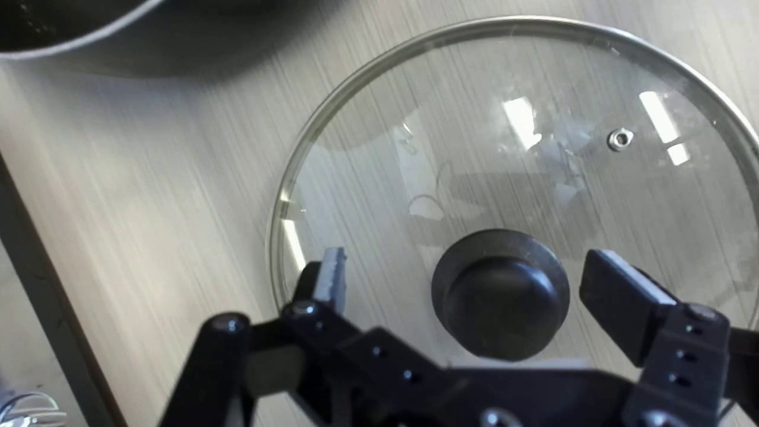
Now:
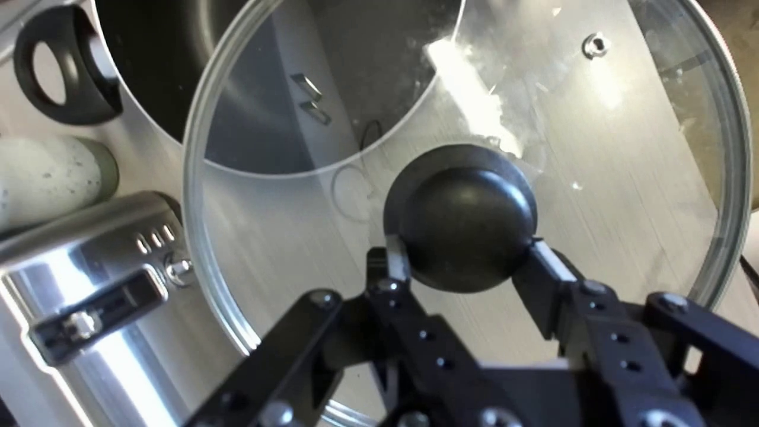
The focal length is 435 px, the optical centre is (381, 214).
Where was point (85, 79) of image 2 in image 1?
out of view
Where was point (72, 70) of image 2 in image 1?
out of view
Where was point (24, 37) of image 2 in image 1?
out of view
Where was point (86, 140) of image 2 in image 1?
out of view
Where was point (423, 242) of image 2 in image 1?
moved
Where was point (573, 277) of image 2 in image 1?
on the gripper
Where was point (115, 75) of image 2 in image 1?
out of view
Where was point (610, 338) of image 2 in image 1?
on the gripper
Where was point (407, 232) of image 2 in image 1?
moved
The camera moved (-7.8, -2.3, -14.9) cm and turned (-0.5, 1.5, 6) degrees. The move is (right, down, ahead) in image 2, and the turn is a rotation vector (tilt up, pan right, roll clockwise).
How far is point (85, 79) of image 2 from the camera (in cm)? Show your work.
Same point in image 1: out of view, so can't triangulate
Estimated depth ≈ 30.0 cm
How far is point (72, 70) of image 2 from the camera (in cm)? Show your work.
Same point in image 1: out of view, so can't triangulate
Estimated depth ≈ 29.9 cm
